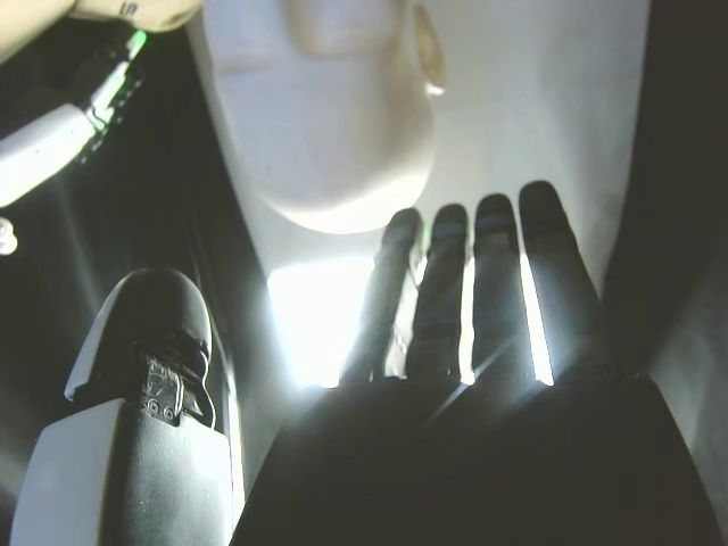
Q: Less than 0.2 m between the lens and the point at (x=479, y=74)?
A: No.
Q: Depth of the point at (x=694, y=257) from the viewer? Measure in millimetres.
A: Maybe 479 mm.
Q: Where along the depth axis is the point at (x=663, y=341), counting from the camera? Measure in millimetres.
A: Close to 568 mm.
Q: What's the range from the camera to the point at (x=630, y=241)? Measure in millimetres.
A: Close to 526 mm.
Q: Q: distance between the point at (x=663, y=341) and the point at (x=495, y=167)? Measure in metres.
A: About 0.40 m apart.
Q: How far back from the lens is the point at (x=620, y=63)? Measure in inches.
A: Maybe 16 in.
